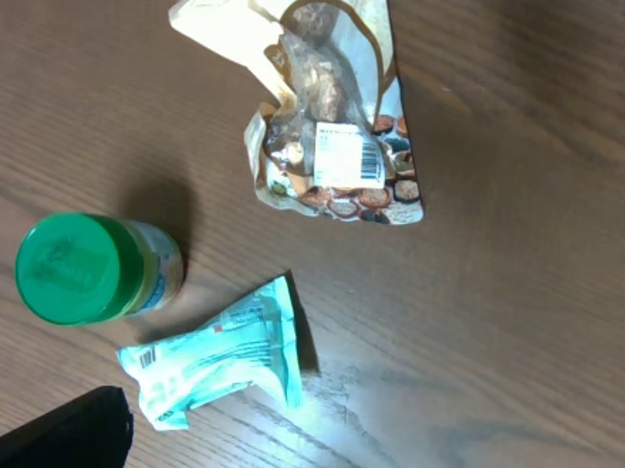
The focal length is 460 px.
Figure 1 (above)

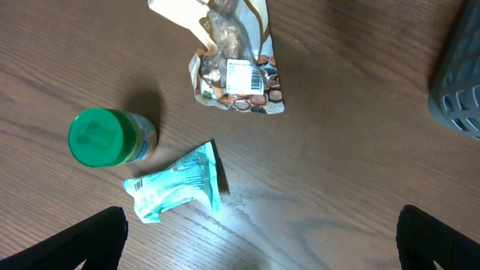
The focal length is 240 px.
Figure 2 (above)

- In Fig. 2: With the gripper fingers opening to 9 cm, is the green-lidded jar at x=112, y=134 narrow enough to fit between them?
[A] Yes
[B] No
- A
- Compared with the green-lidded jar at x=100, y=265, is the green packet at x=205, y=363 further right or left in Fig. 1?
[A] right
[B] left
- A
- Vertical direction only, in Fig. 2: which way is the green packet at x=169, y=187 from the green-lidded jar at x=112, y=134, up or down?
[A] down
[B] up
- A
